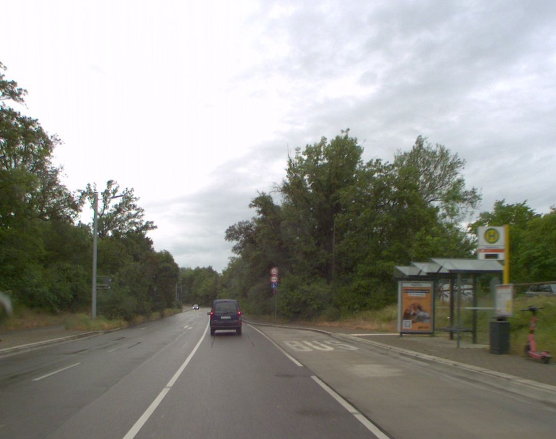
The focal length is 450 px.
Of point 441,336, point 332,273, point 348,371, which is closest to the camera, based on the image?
point 348,371

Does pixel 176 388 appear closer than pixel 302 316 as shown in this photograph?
Yes

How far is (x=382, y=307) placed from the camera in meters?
28.7

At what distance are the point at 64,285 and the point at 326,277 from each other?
24487mm

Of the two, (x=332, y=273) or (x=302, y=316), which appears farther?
(x=332, y=273)

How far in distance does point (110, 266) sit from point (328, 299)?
42346 mm

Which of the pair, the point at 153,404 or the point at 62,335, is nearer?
the point at 153,404

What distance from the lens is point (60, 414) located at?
18.5 feet

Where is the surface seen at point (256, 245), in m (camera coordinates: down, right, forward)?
(2.52, -2.17, 42.04)

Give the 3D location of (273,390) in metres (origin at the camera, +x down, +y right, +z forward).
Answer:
(2.98, -0.09, 7.62)

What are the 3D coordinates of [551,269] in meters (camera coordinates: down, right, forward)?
(4.65, 23.87, 42.10)

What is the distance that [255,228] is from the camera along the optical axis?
41706mm

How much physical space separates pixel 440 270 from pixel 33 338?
16.6 meters

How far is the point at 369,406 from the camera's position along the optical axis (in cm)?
641

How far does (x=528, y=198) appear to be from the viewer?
60844mm

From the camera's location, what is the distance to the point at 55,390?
24.4 feet

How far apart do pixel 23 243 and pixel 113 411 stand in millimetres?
36536

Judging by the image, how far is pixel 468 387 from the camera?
790 cm

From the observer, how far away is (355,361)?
37.8 ft

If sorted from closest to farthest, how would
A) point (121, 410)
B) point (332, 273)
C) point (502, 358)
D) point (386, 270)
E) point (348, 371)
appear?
point (121, 410), point (348, 371), point (502, 358), point (386, 270), point (332, 273)

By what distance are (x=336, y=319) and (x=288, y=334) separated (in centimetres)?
903

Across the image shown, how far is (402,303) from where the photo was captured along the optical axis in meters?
18.1

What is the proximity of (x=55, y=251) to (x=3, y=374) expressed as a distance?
41098mm
